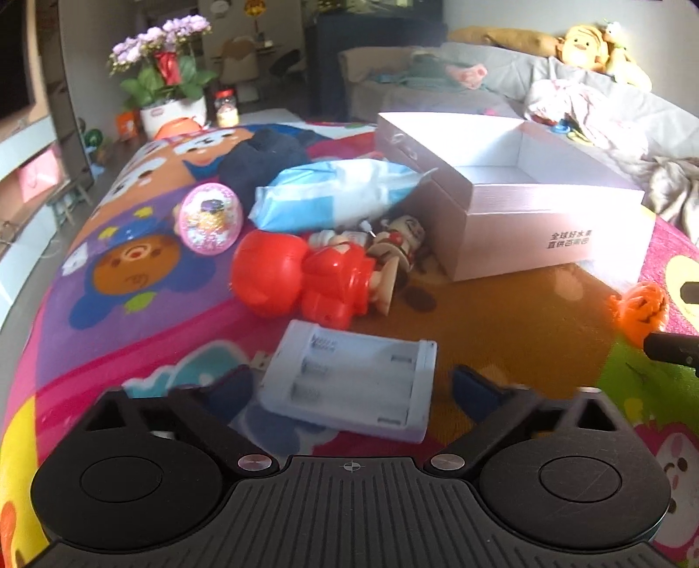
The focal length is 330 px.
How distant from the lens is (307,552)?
3.7 cm

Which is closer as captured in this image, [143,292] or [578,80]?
[143,292]

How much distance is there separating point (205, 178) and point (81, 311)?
0.209 metres

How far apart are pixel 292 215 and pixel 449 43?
214.3 cm

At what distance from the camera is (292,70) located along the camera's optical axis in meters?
3.133

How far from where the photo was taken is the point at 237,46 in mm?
2747

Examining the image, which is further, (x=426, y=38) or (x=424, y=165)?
(x=426, y=38)

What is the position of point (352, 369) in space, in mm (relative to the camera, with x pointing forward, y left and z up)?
(142, -1, -36)

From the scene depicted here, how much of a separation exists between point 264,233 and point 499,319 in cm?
14.6

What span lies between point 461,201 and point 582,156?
7.98 inches

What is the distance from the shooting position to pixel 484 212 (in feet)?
0.557

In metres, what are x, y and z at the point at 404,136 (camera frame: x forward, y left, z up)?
(0.237, -0.044, 0.120)

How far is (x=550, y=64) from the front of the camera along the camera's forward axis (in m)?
1.004

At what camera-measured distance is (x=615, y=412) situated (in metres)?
0.067

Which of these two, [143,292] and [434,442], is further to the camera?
[143,292]

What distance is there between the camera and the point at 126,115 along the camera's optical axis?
2815 millimetres

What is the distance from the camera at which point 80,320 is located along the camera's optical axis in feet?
0.588

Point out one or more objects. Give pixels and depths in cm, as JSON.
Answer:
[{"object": "white battery holder", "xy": [349, 382], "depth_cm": 13.7}, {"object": "pink box", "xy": [516, 218], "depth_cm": 17.6}]
